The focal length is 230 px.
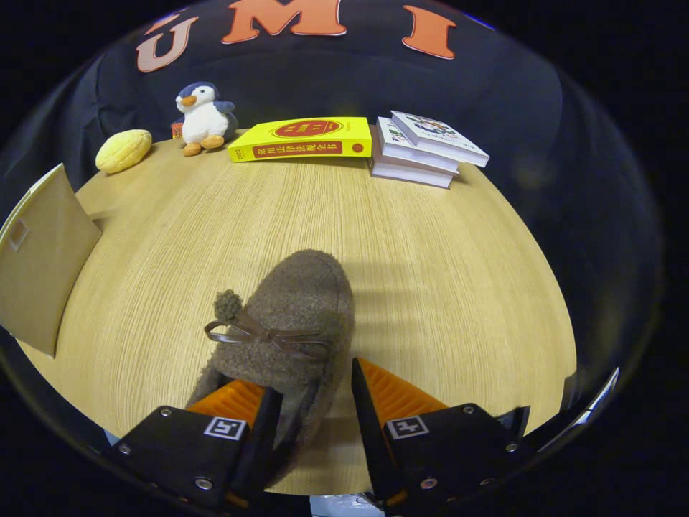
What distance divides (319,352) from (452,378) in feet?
0.493

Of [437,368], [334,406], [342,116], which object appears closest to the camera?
[334,406]

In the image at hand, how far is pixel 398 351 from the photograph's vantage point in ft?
0.643

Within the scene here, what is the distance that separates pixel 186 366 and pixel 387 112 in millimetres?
737

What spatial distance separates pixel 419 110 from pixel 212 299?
2.296 feet

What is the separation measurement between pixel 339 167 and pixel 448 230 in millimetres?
219

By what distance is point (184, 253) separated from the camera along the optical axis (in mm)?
235

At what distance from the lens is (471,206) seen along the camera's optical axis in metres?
0.372

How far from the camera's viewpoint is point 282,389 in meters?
0.102

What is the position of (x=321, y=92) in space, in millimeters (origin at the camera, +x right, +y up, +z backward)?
(-42, 524, -488)

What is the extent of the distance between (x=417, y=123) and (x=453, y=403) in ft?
1.828

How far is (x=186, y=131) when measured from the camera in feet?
1.198

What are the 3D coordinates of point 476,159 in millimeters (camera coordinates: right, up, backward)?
(259, 217, -365)

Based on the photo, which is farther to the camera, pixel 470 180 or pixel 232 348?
pixel 470 180

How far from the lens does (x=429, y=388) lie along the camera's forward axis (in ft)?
0.572

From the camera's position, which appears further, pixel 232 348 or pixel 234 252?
pixel 234 252

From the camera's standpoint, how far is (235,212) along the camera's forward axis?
0.287m

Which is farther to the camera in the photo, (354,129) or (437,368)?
(354,129)

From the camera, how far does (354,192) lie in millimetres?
342

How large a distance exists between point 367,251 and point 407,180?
21.4 cm

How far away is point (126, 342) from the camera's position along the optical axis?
150mm

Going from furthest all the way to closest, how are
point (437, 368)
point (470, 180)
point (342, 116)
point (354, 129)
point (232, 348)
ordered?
point (342, 116), point (470, 180), point (354, 129), point (437, 368), point (232, 348)

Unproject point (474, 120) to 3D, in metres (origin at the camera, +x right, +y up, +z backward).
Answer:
(0.402, 0.468, -0.497)
